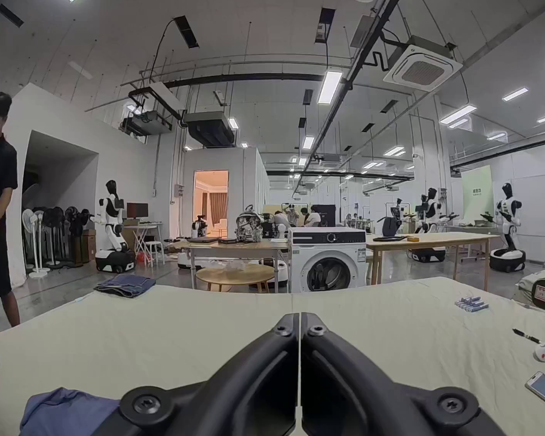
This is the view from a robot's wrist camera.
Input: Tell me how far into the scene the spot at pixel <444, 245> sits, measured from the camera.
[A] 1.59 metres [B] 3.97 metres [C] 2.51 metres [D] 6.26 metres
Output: A
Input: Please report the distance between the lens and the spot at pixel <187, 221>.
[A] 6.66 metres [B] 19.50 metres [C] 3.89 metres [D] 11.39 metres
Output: A
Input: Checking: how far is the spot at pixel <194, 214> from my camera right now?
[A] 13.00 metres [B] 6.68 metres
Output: B
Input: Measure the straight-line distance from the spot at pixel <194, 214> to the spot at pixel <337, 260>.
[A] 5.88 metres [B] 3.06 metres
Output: A
